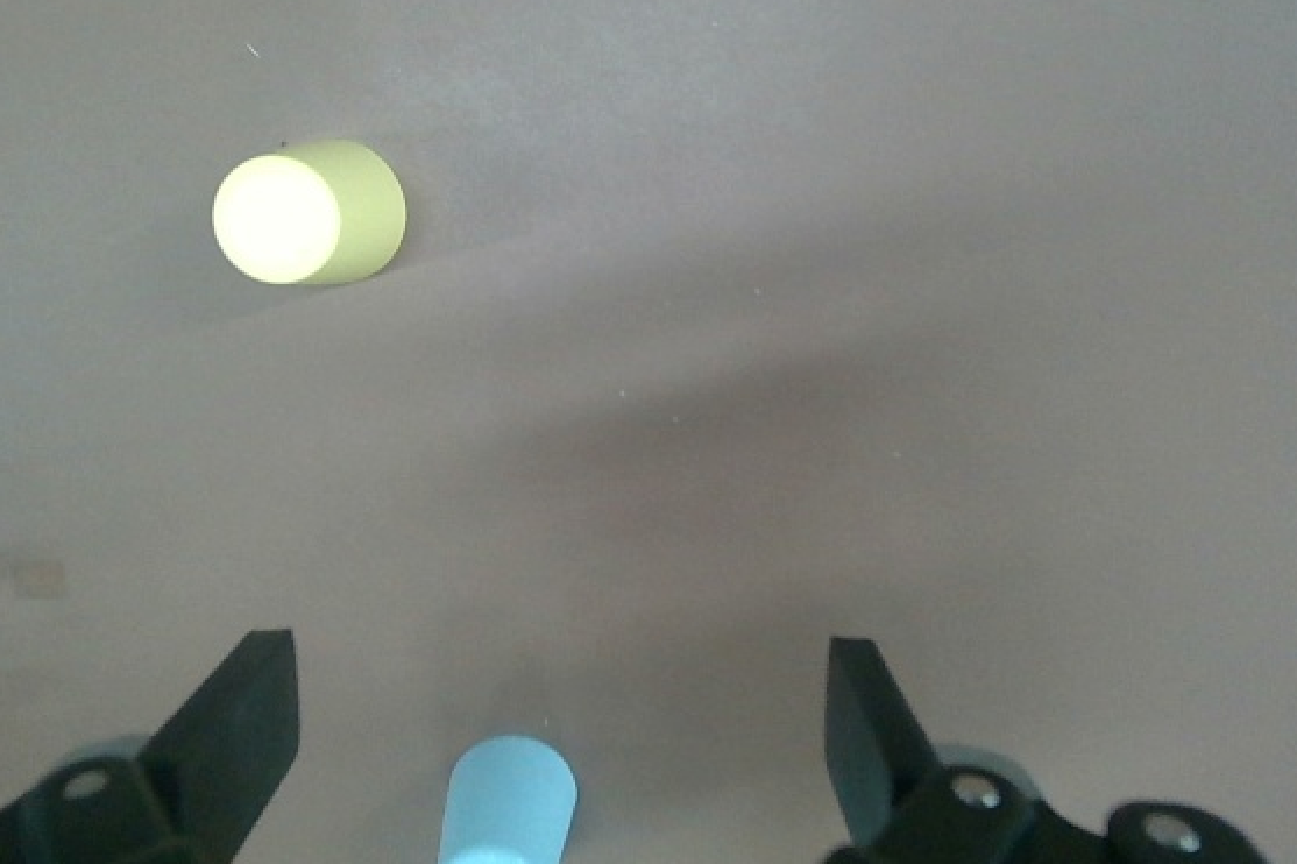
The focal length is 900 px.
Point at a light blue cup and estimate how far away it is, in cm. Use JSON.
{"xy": [511, 816], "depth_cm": 46.9}
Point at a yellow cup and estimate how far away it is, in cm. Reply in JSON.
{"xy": [303, 215], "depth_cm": 39.3}
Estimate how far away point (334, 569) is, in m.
0.509
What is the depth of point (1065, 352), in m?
0.482
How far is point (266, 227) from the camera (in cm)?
39.4
